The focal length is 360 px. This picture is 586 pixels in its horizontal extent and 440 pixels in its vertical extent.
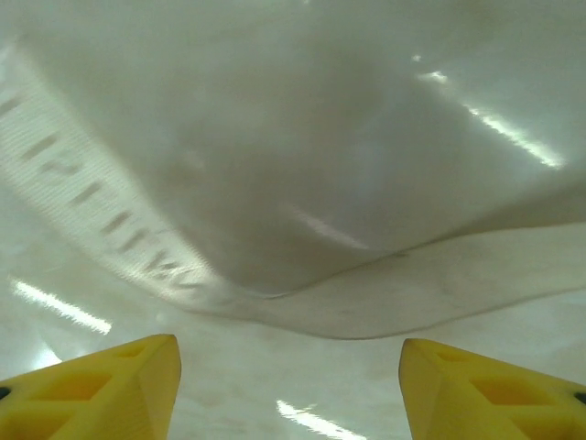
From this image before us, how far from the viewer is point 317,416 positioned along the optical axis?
0.160m

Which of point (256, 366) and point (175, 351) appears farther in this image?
point (256, 366)

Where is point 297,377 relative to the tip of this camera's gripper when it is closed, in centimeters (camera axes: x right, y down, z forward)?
(0.3, 2.9, 5.3)

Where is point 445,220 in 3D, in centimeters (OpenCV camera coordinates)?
(4.3, -0.1, 9.8)

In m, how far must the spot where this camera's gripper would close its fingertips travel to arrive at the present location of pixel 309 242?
0.032

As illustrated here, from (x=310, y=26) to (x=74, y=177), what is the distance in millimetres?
82

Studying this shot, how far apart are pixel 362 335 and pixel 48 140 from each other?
0.117 metres

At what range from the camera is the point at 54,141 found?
103 millimetres

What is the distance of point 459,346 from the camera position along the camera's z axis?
0.123 metres

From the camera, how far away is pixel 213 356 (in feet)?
0.482

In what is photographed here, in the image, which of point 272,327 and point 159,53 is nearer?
point 159,53

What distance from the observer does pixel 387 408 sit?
14.9cm

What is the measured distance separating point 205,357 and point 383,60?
5.01 inches

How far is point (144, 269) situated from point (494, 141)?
0.370 feet

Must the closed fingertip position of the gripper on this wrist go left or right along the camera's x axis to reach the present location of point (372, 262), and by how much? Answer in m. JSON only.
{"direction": "right", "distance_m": 0.025}

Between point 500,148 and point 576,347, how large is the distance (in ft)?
0.257

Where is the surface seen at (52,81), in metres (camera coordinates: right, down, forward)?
(-0.061, -0.037, 0.092)

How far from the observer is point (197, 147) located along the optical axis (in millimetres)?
97

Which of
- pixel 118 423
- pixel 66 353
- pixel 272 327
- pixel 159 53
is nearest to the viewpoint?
pixel 118 423

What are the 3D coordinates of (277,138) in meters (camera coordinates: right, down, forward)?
(-0.002, -0.021, 0.092)

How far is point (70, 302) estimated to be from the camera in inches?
5.56

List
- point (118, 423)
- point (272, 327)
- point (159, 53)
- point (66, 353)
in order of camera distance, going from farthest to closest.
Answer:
point (66, 353) > point (272, 327) > point (159, 53) > point (118, 423)

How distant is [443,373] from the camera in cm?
7.1

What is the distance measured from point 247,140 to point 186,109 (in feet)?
0.057

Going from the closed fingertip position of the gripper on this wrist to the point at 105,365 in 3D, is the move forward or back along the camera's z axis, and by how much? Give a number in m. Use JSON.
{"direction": "back", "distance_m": 0.020}

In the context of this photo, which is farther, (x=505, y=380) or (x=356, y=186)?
(x=356, y=186)

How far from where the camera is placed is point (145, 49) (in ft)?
0.277
